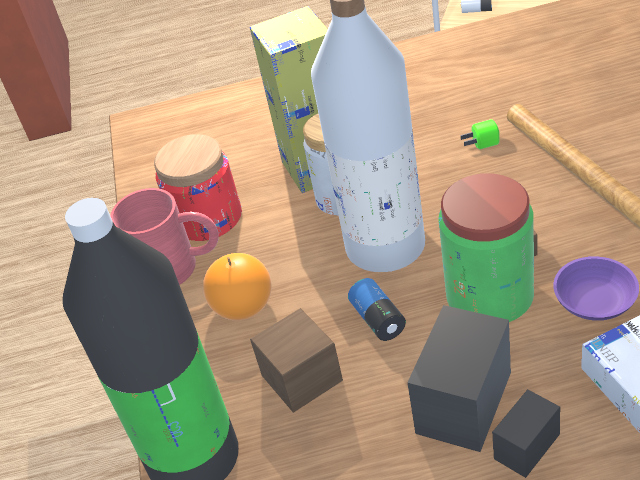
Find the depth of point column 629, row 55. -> That's 1.246 meters.
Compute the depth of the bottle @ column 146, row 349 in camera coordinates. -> Approximately 0.746 meters.
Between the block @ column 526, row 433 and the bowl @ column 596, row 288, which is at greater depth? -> The more distant is the bowl.
